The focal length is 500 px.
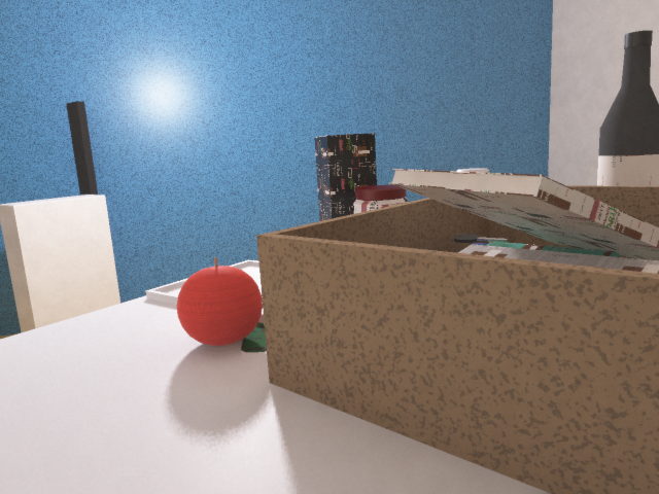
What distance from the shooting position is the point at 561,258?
1.275ft

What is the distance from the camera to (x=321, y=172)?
76.1 cm

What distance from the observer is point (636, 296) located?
0.708 feet

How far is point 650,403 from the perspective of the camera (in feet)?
0.722

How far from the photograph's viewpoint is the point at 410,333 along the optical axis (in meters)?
0.299

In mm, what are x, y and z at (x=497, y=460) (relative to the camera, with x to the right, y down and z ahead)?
(93, 118, 276)

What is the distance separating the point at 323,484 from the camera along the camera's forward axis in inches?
10.90

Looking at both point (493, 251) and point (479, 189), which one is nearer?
point (479, 189)

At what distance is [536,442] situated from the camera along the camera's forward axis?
10.18 inches

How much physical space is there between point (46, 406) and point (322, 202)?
0.481 metres

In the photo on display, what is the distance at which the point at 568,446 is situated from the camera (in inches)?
9.76

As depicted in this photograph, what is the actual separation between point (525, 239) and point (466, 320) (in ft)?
1.336

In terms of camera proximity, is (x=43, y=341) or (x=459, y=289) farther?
(x=43, y=341)

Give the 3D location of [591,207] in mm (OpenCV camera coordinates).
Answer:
(166, -25, 317)

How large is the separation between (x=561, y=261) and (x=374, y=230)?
0.165m

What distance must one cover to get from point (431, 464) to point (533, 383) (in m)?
0.080

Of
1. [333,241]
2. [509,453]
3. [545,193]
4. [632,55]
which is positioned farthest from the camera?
[632,55]

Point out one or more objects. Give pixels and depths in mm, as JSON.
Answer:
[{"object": "book", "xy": [536, 209], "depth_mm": 339}]
